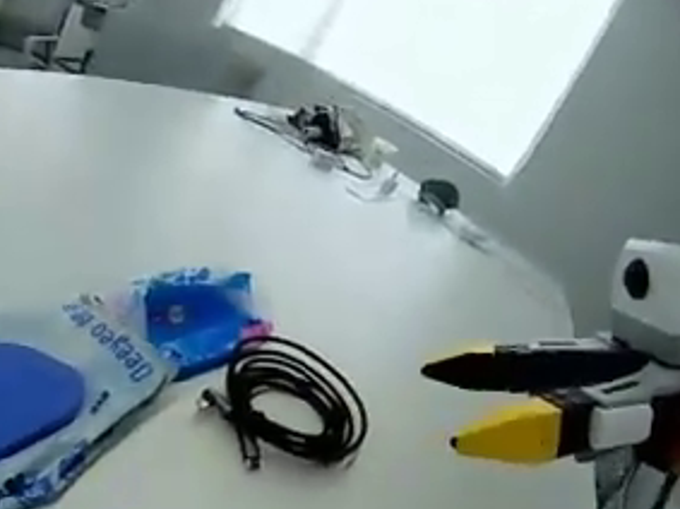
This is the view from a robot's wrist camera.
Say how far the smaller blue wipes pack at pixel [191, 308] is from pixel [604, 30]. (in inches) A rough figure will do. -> 85 inches
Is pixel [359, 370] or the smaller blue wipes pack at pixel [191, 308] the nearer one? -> the smaller blue wipes pack at pixel [191, 308]
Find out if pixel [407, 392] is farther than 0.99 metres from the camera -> no
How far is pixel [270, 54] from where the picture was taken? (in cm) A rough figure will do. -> 242 centimetres
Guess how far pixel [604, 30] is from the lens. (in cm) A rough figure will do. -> 182 centimetres
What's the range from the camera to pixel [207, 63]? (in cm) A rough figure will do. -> 255 centimetres
